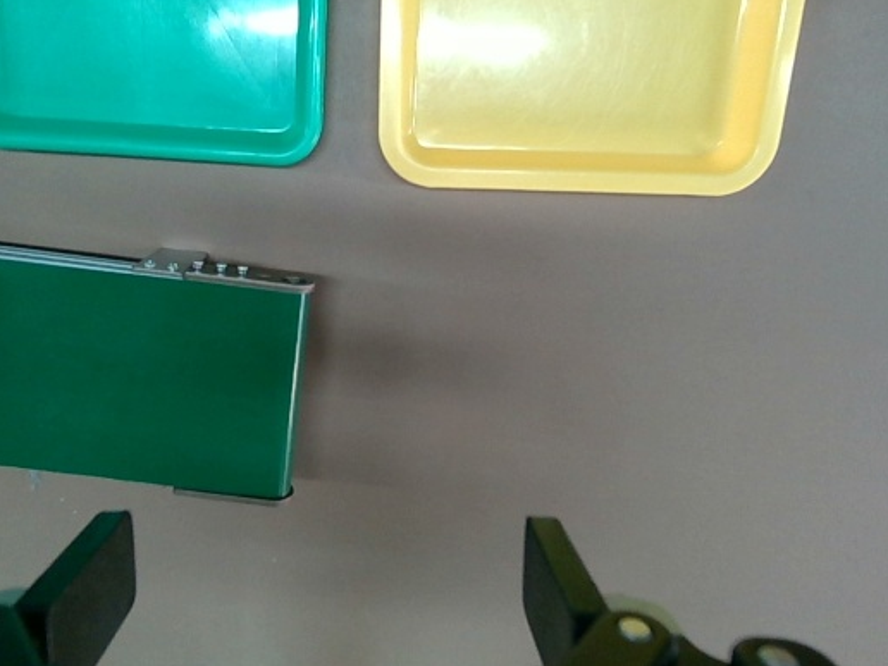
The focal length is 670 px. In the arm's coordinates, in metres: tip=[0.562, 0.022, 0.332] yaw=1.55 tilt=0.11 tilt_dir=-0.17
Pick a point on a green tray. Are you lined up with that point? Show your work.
Green tray: at (152, 369)
Going straight down, the gripper lands at: (367, 268)
Gap right in the picture: about -0.141 m
Gap up in the picture: about -0.054 m
Picture right, in the arm's axes = (cos(yaw), sin(yaw)) = (cos(1.55), sin(1.55)) = (0.021, 1.000)
Picture up, in the arm's axes = (-sin(yaw), cos(yaw)) = (-1.000, 0.021)
Move = gap right * picture right + gap up * picture up = -0.141 * (0.021, 1.000) + (-0.054) * (-1.000, 0.021) = (0.051, -0.142) m
New position = tip + move = (0.562, 0.022) + (0.051, -0.142) = (0.613, -0.120) m
Length of the move = sqrt(0.051^2 + (-0.142)^2) = 0.151 m
Lined up (within 0.02 m)? 0.151 >= 0.02, so no
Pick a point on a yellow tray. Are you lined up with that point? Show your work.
Yellow tray: at (591, 30)
Going straight down, the gripper lands at: (367, 268)
Gap right in the picture: about 0.152 m
Gap up in the picture: about 0.163 m
Picture right, in the arm's axes = (cos(yaw), sin(yaw)) = (cos(1.55), sin(1.55)) = (0.021, 1.000)
Picture up, in the arm's axes = (-sin(yaw), cos(yaw)) = (-1.000, 0.021)
Move = gap right * picture right + gap up * picture up = 0.152 * (0.021, 1.000) + 0.163 * (-1.000, 0.021) = (-0.160, 0.155) m
New position = tip + move = (0.562, 0.022) + (-0.160, 0.155) = (0.402, 0.177) m
Length of the move = sqrt((-0.160)^2 + 0.155^2) = 0.223 m
Lined up (within 0.02 m)? 0.223 >= 0.02, so no
